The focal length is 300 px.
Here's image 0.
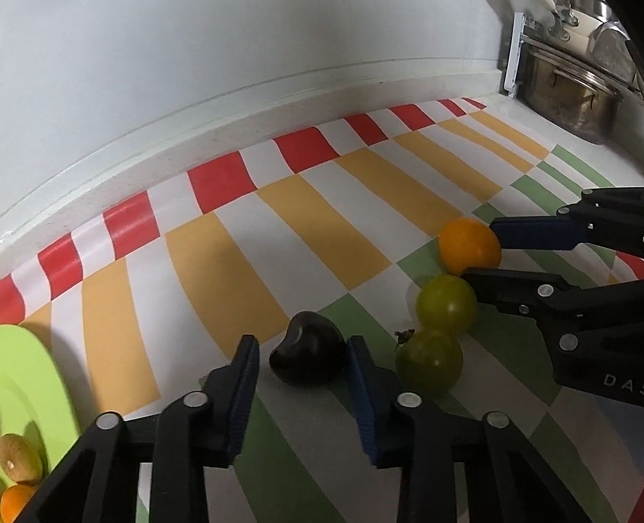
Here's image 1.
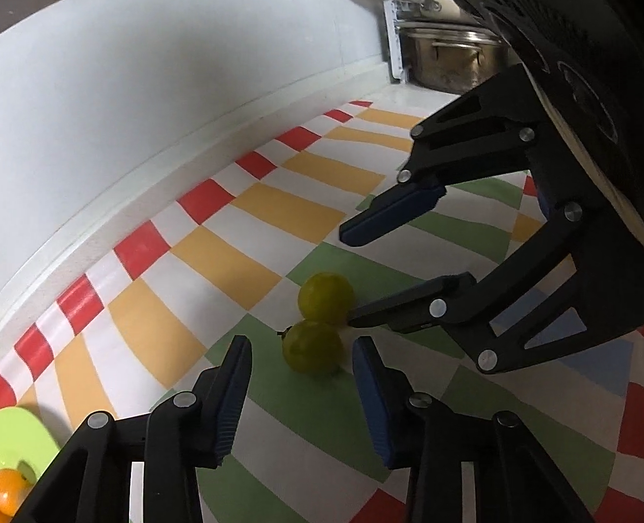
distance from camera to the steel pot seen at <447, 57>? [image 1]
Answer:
375 millimeters
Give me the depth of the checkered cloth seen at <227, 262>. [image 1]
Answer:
206 millimeters
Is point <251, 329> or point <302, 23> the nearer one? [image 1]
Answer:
Point <251, 329>
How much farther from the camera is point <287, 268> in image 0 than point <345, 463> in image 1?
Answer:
56 millimeters
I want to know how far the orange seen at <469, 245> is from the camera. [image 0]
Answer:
137 millimeters
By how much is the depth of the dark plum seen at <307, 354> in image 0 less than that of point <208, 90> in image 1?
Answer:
146 millimeters
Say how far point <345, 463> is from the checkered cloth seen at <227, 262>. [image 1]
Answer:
153 millimeters
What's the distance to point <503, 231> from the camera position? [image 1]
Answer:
186 millimeters
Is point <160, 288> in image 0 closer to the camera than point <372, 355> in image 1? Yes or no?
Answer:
No
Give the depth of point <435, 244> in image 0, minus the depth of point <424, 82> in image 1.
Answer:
-279 millimeters
